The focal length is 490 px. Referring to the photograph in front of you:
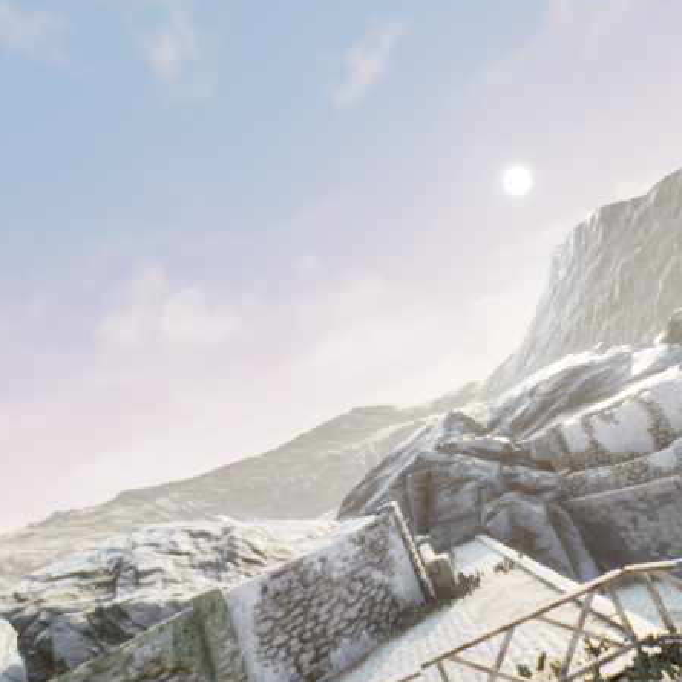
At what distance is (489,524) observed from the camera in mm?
21306

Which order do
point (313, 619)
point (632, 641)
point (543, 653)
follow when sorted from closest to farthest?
1. point (632, 641)
2. point (543, 653)
3. point (313, 619)

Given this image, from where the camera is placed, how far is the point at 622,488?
744 inches

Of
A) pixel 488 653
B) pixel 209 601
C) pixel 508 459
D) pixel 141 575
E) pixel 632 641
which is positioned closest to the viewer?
pixel 632 641

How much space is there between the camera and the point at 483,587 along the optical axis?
14.4m

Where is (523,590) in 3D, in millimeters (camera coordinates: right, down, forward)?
(4823, 6552, 12524)

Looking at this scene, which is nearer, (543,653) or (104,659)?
(543,653)

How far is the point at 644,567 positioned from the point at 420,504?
18627mm

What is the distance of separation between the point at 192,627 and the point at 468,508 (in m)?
14.6

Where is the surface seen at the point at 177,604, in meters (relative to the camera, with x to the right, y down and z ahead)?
(-4.41, 7.29, 14.23)

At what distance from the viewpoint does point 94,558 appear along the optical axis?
72.1 feet

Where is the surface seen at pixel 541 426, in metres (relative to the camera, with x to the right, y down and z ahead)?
(13.07, 5.60, 30.56)

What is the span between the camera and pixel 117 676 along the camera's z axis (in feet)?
36.5

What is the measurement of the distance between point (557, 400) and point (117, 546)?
26.7 m

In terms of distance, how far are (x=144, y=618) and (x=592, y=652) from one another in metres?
11.4

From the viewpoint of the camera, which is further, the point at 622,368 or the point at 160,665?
the point at 622,368

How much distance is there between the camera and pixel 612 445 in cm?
1998

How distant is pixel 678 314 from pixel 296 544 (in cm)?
3331

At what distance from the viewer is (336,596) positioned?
545 inches

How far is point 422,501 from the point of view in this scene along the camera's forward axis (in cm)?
2519

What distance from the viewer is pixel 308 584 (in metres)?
13.7

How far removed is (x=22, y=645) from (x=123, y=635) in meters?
5.20

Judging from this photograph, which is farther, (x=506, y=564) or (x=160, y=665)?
(x=506, y=564)
